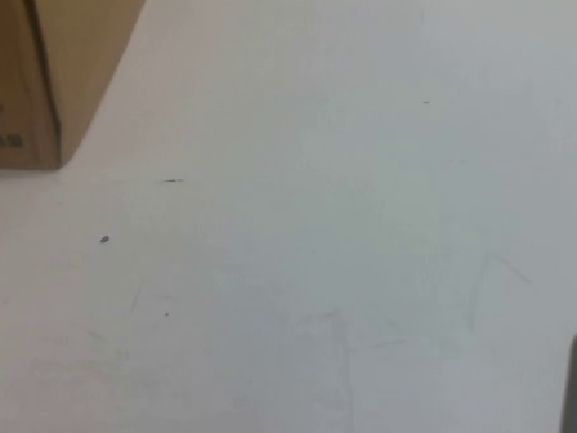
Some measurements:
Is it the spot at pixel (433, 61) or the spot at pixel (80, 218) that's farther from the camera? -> The spot at pixel (433, 61)
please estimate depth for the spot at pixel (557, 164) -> Approximately 0.374 m
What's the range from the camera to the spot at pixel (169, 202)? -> Approximately 0.349 m
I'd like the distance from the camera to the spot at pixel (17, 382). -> Approximately 0.272 m
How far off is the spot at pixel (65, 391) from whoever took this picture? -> Approximately 0.269 m
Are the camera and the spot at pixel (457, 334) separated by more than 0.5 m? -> No
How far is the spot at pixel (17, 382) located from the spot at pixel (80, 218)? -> Approximately 0.088 m
